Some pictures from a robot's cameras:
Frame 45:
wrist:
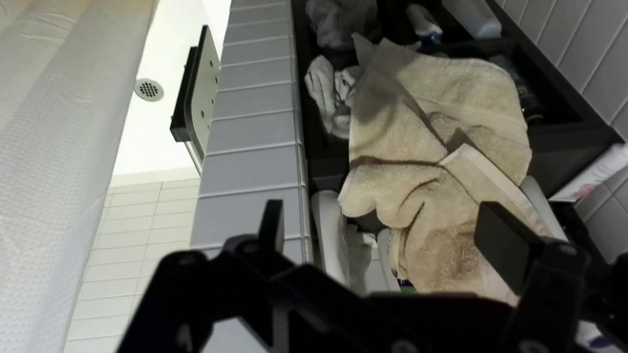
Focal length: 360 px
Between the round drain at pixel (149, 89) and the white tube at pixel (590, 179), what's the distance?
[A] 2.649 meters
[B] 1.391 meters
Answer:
B
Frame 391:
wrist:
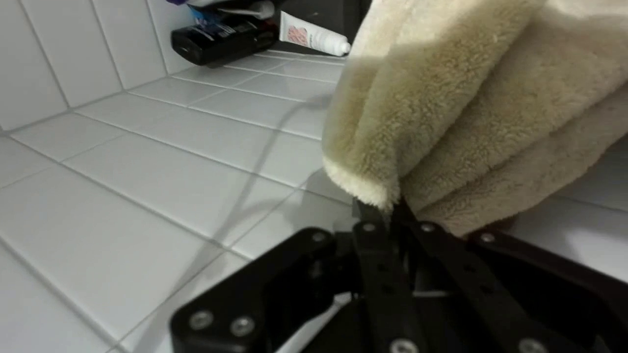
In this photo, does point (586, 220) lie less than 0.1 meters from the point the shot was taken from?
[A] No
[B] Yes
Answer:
A
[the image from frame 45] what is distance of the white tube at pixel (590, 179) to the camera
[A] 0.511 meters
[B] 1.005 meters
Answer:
A
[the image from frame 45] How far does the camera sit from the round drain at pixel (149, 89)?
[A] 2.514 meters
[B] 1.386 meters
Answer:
B
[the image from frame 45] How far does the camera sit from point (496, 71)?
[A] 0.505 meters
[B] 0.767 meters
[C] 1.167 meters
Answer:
A
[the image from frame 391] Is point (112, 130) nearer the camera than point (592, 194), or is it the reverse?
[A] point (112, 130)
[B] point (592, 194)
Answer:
B
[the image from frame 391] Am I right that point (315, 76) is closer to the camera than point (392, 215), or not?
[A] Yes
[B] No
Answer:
B
